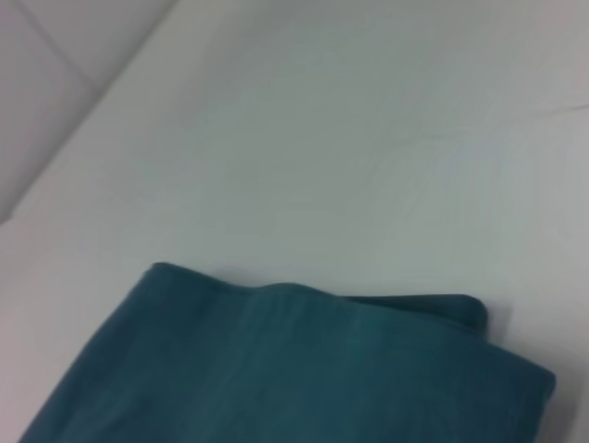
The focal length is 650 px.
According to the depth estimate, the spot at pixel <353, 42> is 56.9 cm from the camera.
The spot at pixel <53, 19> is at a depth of 89.9 cm.
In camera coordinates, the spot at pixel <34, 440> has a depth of 36.0 cm.
